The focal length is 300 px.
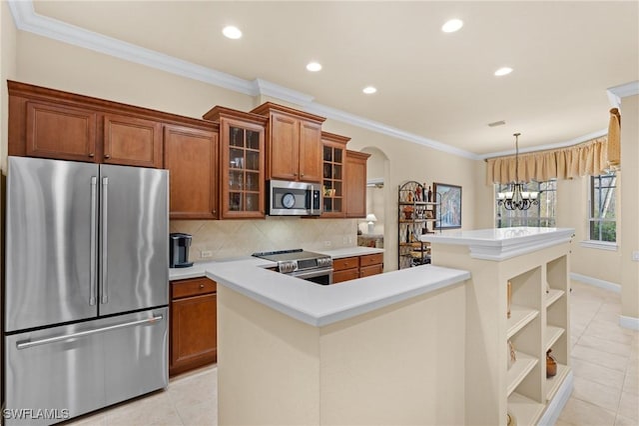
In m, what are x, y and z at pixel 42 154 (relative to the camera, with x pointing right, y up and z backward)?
(-1.97, 0.41, -2.15)

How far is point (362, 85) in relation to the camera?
11.8 ft

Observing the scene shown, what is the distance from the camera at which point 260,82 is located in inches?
136

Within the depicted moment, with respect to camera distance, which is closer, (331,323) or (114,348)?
(331,323)

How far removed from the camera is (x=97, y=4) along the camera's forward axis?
224 centimetres

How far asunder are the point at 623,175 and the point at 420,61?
3068 mm

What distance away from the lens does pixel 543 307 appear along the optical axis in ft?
6.19

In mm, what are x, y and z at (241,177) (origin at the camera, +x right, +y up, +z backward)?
(-828, 375, -3207)

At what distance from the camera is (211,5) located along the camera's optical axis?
224 centimetres

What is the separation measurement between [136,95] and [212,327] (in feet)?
7.48

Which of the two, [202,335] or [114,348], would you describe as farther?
[202,335]

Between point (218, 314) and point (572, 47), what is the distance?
369cm

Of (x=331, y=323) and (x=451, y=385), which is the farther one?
(x=451, y=385)

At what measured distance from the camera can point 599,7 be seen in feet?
7.37

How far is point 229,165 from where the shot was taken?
3.09 meters

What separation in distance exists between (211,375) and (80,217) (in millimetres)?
1671

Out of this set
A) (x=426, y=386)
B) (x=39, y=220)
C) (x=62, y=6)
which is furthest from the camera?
(x=62, y=6)

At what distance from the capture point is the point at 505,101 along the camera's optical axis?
411 centimetres

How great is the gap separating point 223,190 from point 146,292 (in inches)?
45.3

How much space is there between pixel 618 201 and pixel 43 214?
7.92 meters

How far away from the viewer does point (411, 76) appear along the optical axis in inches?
133

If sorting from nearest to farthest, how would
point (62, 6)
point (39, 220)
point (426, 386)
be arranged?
point (426, 386) < point (39, 220) < point (62, 6)

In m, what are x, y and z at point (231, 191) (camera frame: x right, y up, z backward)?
(-0.91, 0.22, -3.11)
